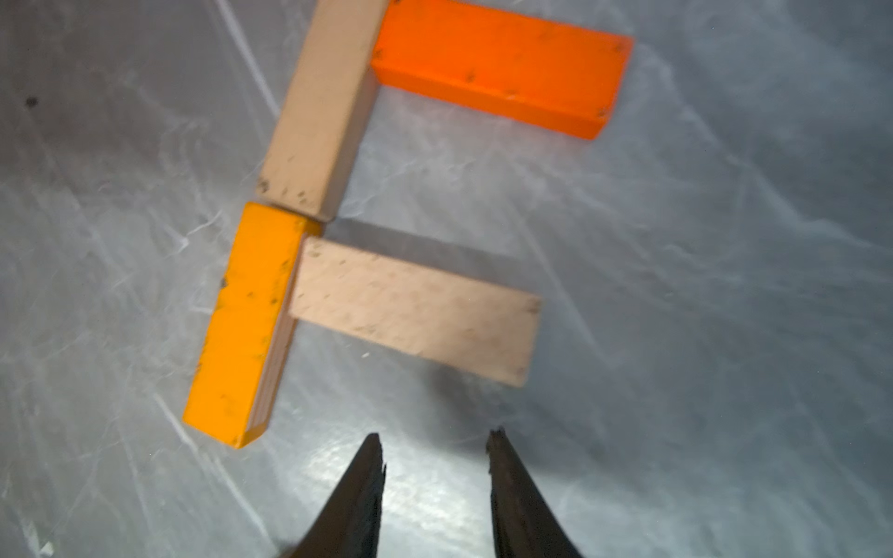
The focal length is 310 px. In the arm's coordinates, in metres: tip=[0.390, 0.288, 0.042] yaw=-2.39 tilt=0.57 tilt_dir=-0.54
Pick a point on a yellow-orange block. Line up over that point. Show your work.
Yellow-orange block: pixel (252, 324)
Spot straight below the gripper: (450, 420)
Gap right in the image: about -0.075 m
Gap up in the image: about 0.034 m
Image right, in the arm's axes = (cos(yaw), sin(yaw)) = (cos(-2.39), sin(-2.39)) = (-0.731, -0.683)
Image up, in the arm's axes = (-sin(yaw), cos(yaw)) = (0.683, -0.731)
Move = gap right * image right + gap up * image up = -0.075 * (-0.731, -0.683) + 0.034 * (0.683, -0.731) = (0.078, 0.026) m
Goal = tip + move = (0.390, 0.288) + (0.078, 0.026) = (0.468, 0.314) m
Distance to move = sqrt(0.078^2 + 0.026^2) = 0.082 m
Lined up before moving (within 0.02 m)? 0.082 >= 0.02, so no
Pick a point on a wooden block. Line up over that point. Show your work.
Wooden block: pixel (463, 322)
Spot straight below the gripper: (450, 420)
Gap right in the image: about 0.006 m
Gap up in the image: about 0.036 m
Image right, in the arm's axes = (cos(yaw), sin(yaw)) = (cos(-2.39), sin(-2.39)) = (-0.731, -0.683)
Image up, in the arm's axes = (-sin(yaw), cos(yaw)) = (0.683, -0.731)
Move = gap right * image right + gap up * image up = 0.006 * (-0.731, -0.683) + 0.036 * (0.683, -0.731) = (0.020, -0.030) m
Goal = tip + move = (0.390, 0.288) + (0.020, -0.030) = (0.410, 0.258) m
Distance to move = sqrt(0.020^2 + (-0.030)^2) = 0.036 m
Lined up before moving (within 0.02 m)? 0.036 >= 0.02, so no
